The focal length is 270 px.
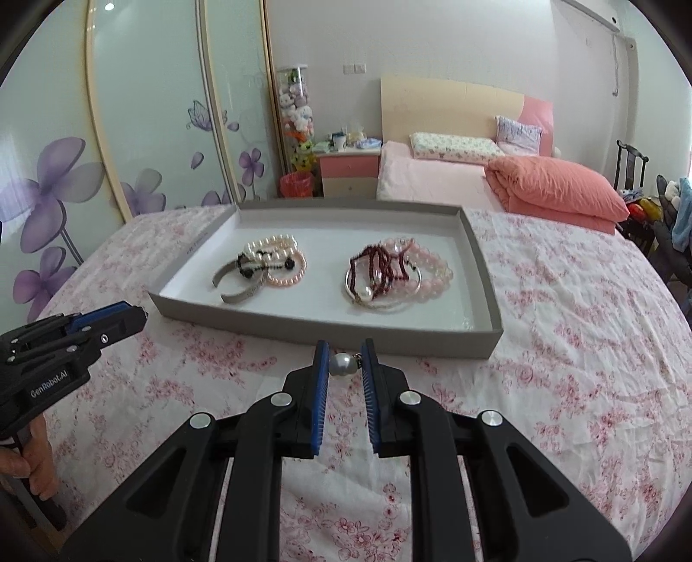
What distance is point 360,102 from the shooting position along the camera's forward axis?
1785 mm

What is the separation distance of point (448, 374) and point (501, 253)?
18.9 centimetres

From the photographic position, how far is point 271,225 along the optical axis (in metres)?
0.366

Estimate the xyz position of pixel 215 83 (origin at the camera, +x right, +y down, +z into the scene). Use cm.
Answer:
(-74.5, -113.2, 107.7)

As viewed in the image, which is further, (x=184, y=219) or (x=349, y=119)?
(x=349, y=119)

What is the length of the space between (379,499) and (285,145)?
2359 mm

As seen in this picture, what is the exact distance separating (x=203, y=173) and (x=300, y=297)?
1382mm

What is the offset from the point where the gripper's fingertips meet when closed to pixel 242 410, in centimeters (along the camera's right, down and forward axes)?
(-7.5, 5.7, 3.8)

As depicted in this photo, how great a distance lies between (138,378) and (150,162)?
3.725 ft

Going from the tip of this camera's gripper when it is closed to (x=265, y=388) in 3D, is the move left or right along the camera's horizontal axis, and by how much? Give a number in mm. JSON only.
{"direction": "left", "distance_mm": 60}

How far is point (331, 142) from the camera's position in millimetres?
1897

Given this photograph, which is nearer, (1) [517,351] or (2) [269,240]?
(1) [517,351]

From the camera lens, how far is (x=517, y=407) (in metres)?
0.148

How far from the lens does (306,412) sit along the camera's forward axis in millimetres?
74

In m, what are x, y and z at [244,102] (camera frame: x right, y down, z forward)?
(-0.695, -1.231, 1.447)

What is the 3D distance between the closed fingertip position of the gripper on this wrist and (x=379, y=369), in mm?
37

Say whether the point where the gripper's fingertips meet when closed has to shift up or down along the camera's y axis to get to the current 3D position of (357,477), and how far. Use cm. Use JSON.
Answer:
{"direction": "down", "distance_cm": 8.2}

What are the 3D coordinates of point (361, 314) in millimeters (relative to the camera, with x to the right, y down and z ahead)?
(14, 29, 232)

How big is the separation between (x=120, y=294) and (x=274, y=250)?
0.244 m

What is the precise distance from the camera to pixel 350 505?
115 mm

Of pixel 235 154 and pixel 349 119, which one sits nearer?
pixel 235 154

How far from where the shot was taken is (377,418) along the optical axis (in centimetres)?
7.3

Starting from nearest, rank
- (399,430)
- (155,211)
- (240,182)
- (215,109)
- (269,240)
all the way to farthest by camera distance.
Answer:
1. (399,430)
2. (269,240)
3. (155,211)
4. (215,109)
5. (240,182)

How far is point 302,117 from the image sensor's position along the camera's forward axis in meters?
1.769

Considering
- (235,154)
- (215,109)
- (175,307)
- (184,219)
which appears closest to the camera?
(175,307)

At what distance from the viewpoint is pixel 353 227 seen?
343mm

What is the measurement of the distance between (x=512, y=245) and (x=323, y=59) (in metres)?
2.168
